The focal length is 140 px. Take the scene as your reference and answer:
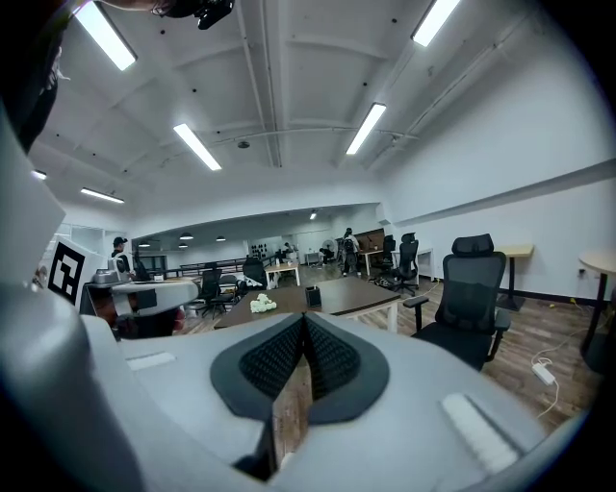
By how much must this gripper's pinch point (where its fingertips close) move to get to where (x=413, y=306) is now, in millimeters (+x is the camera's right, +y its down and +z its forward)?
(775, 406, 733)

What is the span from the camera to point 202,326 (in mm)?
2135

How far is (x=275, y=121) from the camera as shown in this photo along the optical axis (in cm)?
221.0

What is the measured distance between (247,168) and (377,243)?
4.81 metres

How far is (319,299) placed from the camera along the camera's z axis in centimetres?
102.8

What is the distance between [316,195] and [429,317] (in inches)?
140.83

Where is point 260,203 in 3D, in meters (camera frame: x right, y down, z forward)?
(-1.161, -1.006, 3.711)

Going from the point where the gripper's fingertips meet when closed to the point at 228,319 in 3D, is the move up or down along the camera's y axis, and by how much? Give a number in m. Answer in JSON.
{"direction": "down", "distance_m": 0.494}

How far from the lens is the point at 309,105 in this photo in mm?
2028

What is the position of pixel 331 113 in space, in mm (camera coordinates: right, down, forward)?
(520, -2430, 2237)

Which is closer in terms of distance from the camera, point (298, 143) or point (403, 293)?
point (403, 293)

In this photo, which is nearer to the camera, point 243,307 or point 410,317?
point 243,307

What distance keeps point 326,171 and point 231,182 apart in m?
2.70

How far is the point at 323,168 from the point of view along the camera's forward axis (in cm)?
392.4

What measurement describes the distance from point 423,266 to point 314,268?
4.12 meters

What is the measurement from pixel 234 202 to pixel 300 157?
2.17 m

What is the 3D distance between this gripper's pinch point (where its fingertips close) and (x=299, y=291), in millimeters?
1388

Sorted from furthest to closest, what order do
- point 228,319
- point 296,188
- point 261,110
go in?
point 296,188
point 261,110
point 228,319

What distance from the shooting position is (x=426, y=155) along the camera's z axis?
7.339 ft

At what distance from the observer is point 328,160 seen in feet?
12.86

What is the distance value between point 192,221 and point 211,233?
1843 mm

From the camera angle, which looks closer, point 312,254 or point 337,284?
point 337,284

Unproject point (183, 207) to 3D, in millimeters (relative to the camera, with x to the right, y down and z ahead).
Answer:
(-3528, -997, 3496)

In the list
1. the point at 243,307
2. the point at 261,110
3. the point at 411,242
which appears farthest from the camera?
the point at 411,242

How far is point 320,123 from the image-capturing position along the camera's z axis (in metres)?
2.44

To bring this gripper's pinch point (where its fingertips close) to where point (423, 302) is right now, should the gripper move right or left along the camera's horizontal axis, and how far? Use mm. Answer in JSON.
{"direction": "right", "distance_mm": 871}

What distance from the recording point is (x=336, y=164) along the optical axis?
389.7 cm
